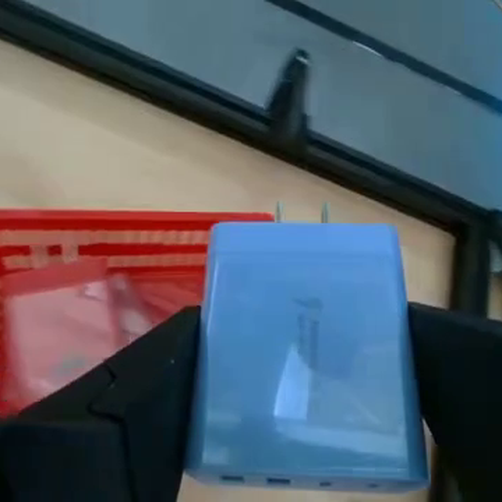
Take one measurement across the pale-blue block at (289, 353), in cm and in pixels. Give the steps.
Real size ≈ 4.3 cm
Edge pixels: (199, 349), (411, 359)
Size in pixels = √((411 − 199)² + (359 − 349)²) = 212 px
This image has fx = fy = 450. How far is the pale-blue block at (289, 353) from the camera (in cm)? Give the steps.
Depth = focal length × real size ÷ size in pixels = 450 × 4.3 ÷ 212 = 9.1 cm
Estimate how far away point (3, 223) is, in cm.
19.7
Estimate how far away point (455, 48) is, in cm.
185.4
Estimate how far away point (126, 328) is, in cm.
22.1
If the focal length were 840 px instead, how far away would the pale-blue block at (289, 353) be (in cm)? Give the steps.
Depth = focal length × real size ÷ size in pixels = 840 × 4.3 ÷ 212 = 17.0 cm
